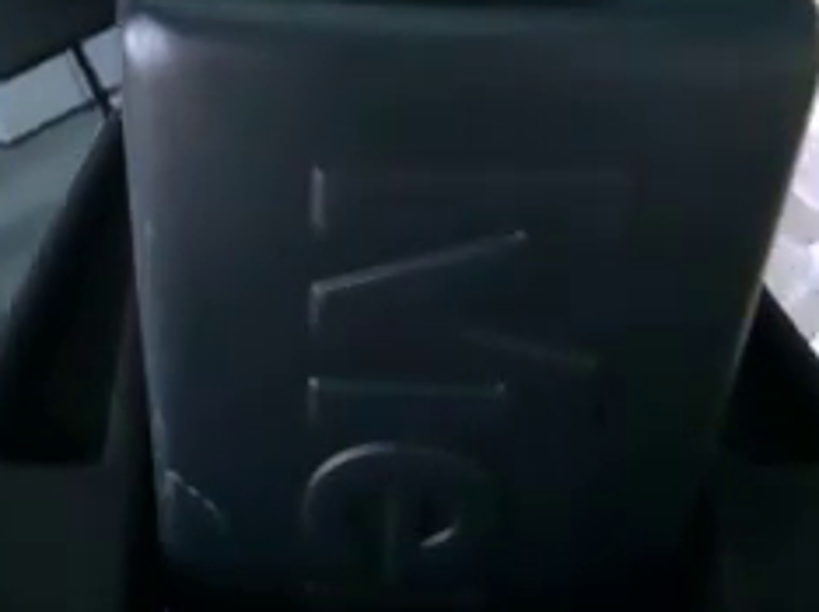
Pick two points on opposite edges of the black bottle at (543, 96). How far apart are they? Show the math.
Real size ≈ 3.5 cm
Opposite edges: (127, 96), (810, 96)
Size in pixels = 810 − 127 = 683 px
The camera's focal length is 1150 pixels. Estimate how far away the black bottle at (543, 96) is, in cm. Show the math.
Depth = focal length × real size / size in pixels = 1150 × 3.5 / 683 = 5.9 cm
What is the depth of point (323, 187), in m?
0.060
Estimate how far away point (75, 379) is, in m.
0.086
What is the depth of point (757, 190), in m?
0.061
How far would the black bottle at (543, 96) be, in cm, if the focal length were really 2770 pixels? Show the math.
Depth = focal length × real size / size in pixels = 2770 × 3.5 / 683 = 14.2 cm
